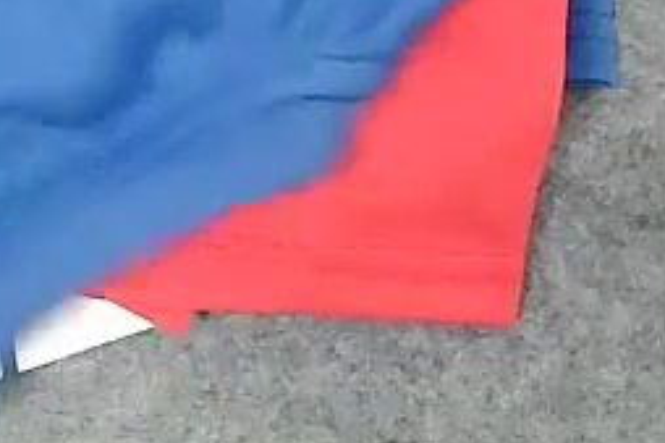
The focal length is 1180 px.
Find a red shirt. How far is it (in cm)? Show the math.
Position in the image: (428, 171)
Endpoints: (357, 126), (520, 310)
Size in the image = sqrt((520 - 357)^2 + (310 - 126)^2) = 246 px
Real size ≈ 5.3 cm
Depth = focal length * real size / size in the image = 1180 * 5.3 / 246 = 25.4 cm
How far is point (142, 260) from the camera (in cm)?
24.5
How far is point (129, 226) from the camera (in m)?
0.241
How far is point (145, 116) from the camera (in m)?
0.242
